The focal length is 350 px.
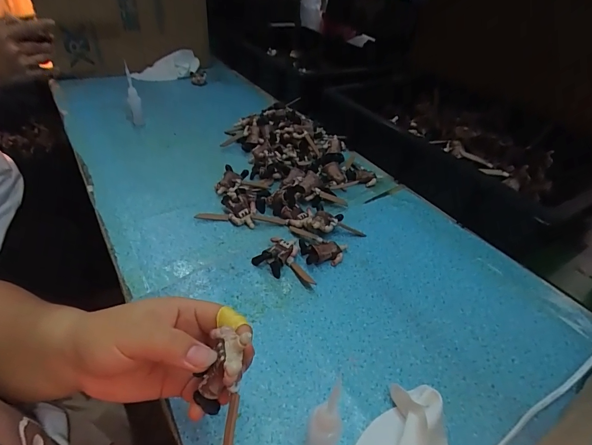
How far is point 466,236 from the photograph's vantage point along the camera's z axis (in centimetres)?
49.3

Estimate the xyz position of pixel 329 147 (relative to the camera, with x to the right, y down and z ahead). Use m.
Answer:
(0.058, -0.127, 0.601)

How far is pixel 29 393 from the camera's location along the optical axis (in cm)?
26.5

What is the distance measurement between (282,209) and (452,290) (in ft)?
0.77

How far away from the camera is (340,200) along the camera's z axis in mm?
511

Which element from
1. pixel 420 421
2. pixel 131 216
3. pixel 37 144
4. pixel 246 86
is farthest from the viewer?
pixel 37 144

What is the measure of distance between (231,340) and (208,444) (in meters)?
0.11

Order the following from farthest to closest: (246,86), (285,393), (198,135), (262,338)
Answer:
(246,86) → (198,135) → (262,338) → (285,393)

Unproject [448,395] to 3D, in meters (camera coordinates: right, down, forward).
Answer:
(0.137, 0.156, 0.318)

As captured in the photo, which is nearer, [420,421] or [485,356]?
[420,421]

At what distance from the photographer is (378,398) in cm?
31.0

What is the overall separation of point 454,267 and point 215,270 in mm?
295

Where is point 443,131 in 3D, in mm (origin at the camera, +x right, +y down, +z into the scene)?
(261, -161, 623)

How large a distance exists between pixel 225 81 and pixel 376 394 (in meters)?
0.86

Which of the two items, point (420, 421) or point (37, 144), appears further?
point (37, 144)

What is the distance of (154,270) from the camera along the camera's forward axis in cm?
41.2

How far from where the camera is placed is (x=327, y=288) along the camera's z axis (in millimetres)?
404

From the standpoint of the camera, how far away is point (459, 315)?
0.39 meters

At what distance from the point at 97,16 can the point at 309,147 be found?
0.63 m

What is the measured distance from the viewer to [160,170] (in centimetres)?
58.3

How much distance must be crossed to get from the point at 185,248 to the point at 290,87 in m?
0.52

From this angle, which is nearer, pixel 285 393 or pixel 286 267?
pixel 285 393

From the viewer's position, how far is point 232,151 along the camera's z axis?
63.7 centimetres
